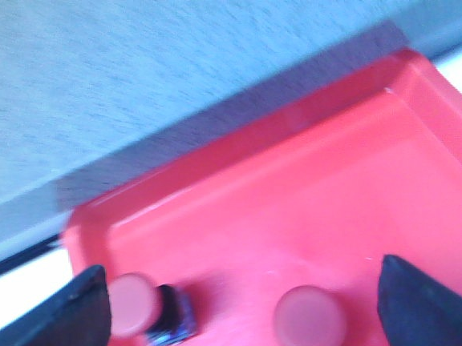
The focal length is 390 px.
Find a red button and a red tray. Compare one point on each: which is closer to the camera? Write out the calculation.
Red button: at (310, 323), depth ~ 20.8 cm
Red tray: at (376, 166), depth ~ 31.9 cm
Compare the depths: 20.8 < 31.9
Answer: red button
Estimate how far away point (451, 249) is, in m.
0.279
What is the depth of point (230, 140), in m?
0.317
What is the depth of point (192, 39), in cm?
29.9
